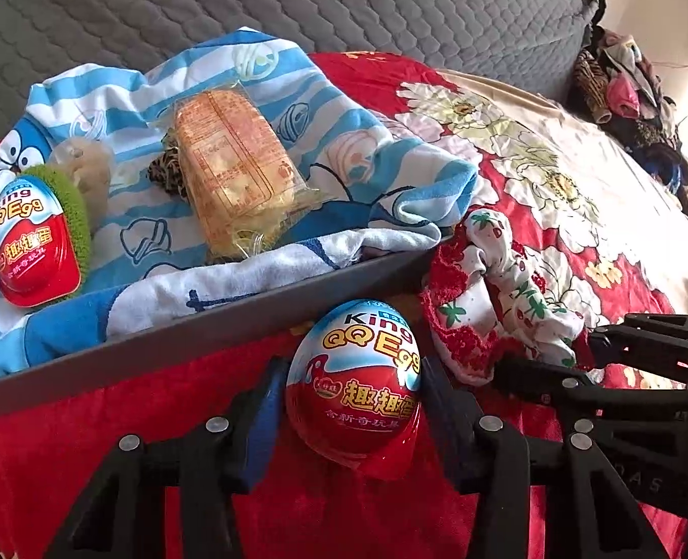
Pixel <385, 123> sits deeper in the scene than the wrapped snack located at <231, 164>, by 6in.
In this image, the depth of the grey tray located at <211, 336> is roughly 5in.
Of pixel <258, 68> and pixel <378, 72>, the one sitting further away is pixel <378, 72>.
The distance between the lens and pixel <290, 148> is 8in.
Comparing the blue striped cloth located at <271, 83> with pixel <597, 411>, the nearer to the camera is pixel <597, 411>.
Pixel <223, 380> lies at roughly 5in from the camera.
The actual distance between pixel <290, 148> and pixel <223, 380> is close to 6in.
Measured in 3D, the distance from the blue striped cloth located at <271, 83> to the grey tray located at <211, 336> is 8in.
